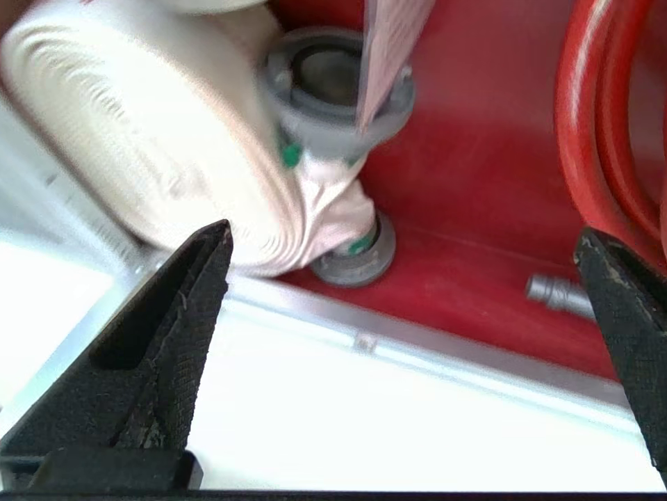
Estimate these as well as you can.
1. Tell me if the rolled white fabric hose at column 133, row 139 is farther away than the point at column 221, row 424.
No
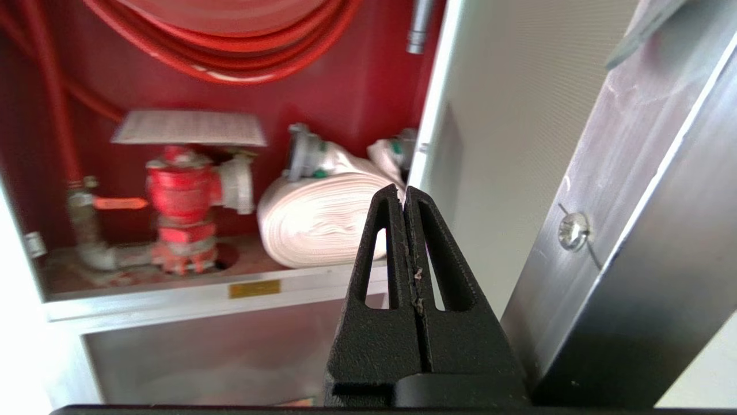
2. Tell me if the point at column 192, row 358 is farther away than the red valve at column 181, row 196.
Yes
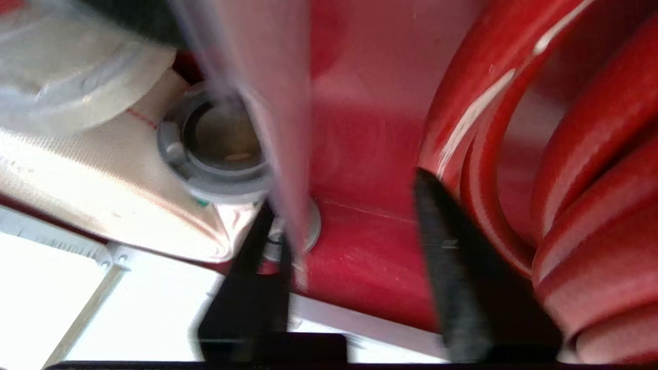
3. Tell me if the red hose at column 590, row 154 is farther away than the red back wall at column 369, row 103.
No
